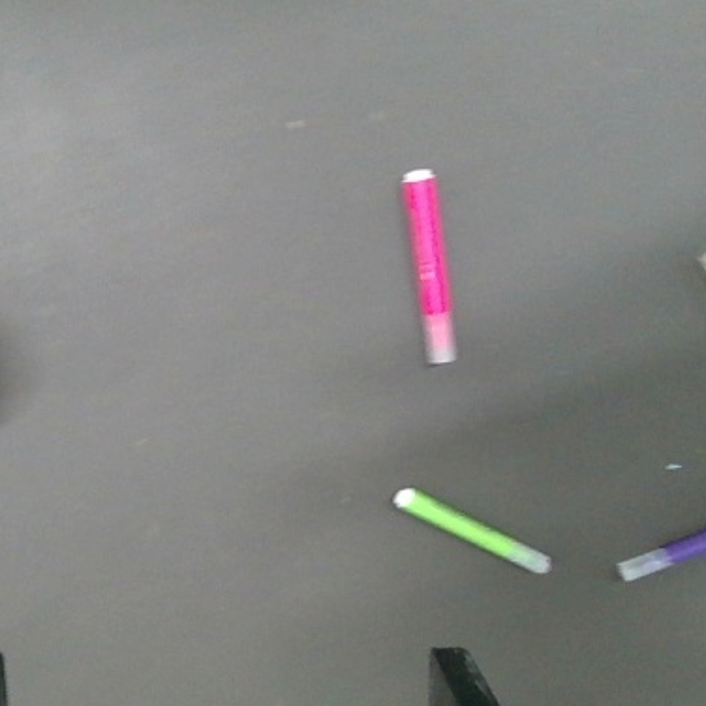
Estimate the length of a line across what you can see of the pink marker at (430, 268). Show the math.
Real size ≈ 13.5 cm
Endpoints: (417, 169), (443, 363)
Apparent size = sqrt((443 - 417)^2 + (363 - 169)^2) = 196 px
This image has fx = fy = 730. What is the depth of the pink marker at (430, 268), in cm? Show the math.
Depth = focal length * real size / apparent size = 730 * 13.5 / 196 = 50.3 cm
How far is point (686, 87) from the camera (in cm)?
48.4
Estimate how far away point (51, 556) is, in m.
0.565
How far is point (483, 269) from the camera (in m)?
0.513
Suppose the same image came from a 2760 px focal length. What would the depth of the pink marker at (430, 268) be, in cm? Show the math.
Depth = focal length * real size / apparent size = 2760 * 13.5 / 196 = 190.1 cm
